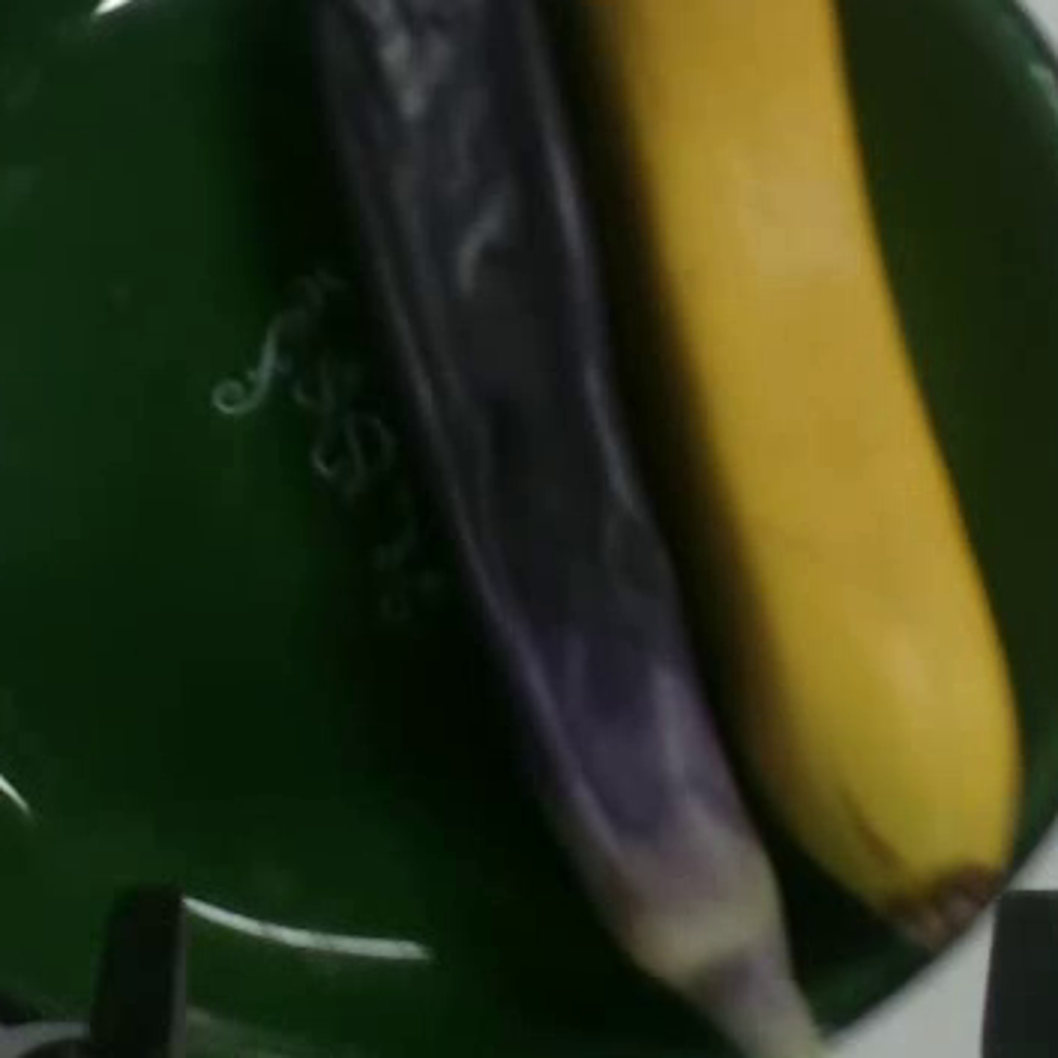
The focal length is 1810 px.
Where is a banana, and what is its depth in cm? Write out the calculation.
Pixel: (807, 436)
Opposite edges: (682, 429), (916, 375)
Span in pixels = √((916 - 682)² + (429 - 375)²) = 240 px
True span ≈ 3.2 cm
Depth = focal length × true span / span in pixels = 1810 × 3.2 / 240 = 24.1 cm
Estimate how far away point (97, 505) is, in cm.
29.5
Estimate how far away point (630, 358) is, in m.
0.268
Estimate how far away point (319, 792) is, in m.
0.281
